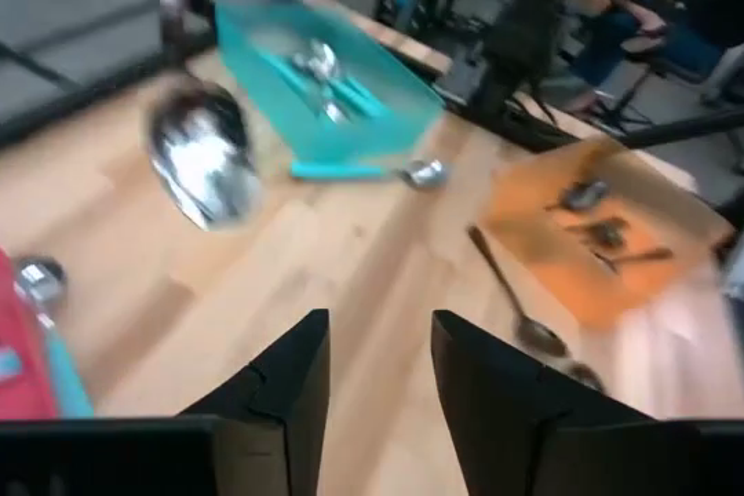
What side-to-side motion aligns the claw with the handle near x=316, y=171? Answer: Left 3.7 cm
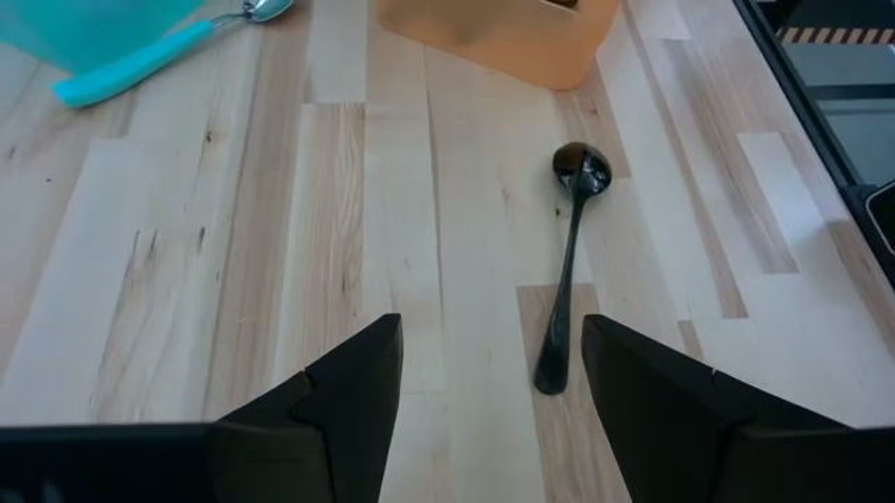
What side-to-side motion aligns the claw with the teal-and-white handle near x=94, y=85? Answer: Left 24.7 cm
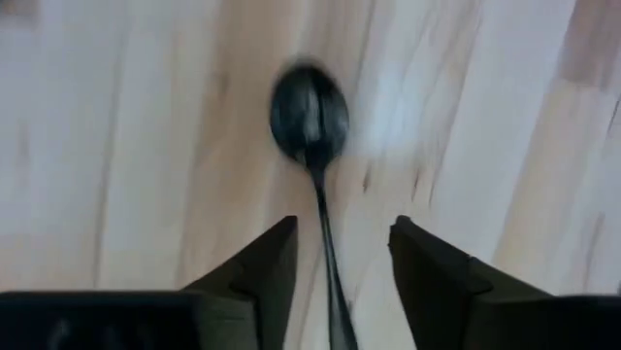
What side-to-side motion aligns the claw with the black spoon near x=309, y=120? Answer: Left 1.3 cm
